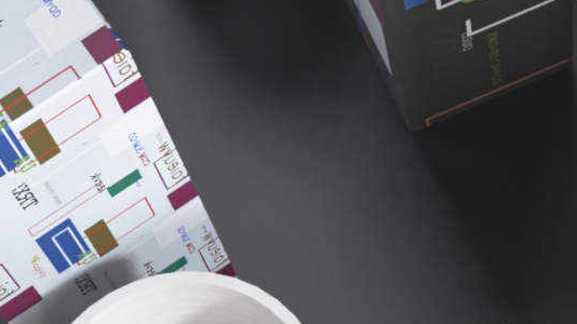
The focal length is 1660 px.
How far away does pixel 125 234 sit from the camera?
434 millimetres

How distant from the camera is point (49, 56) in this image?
1.236 ft

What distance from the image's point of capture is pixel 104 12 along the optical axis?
58.8cm

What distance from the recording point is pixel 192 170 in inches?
21.79

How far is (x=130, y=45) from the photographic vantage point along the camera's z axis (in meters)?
0.580

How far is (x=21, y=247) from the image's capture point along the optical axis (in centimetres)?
40.9

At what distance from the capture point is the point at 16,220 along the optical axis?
0.399 meters
